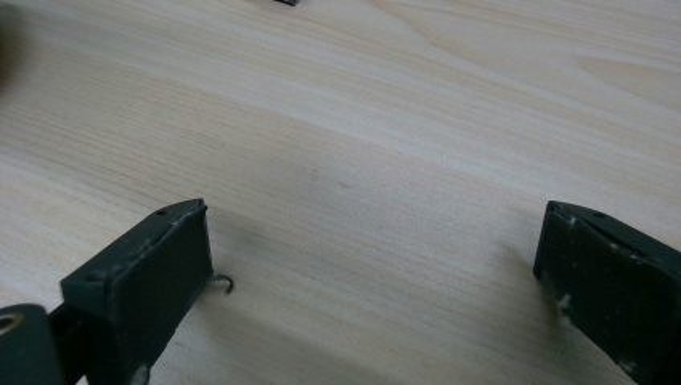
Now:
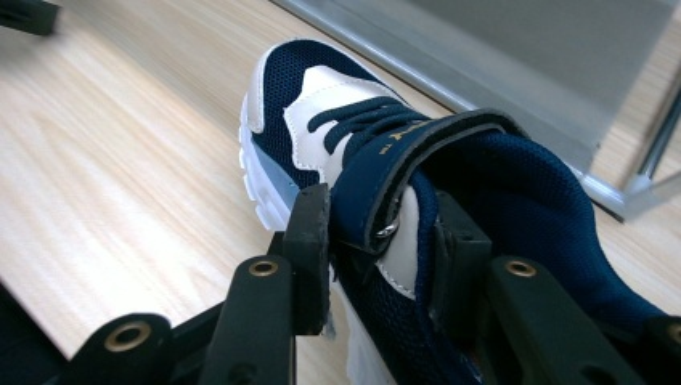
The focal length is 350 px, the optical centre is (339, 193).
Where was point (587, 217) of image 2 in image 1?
out of view
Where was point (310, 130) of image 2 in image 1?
out of view
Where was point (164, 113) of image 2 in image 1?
out of view
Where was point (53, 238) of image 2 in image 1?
out of view
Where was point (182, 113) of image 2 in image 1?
out of view
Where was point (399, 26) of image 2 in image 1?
out of view
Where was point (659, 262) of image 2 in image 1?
[345, 36]
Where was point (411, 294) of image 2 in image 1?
out of view
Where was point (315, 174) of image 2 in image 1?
out of view
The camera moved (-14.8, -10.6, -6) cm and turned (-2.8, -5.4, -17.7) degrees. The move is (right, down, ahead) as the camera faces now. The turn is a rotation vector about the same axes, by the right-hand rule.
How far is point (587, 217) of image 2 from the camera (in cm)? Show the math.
Same point in image 1: out of view, so can't triangulate
Estimated depth ≈ 8.9 cm
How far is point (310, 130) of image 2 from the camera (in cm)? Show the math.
Same point in image 1: out of view, so can't triangulate
Estimated depth ≈ 13.8 cm
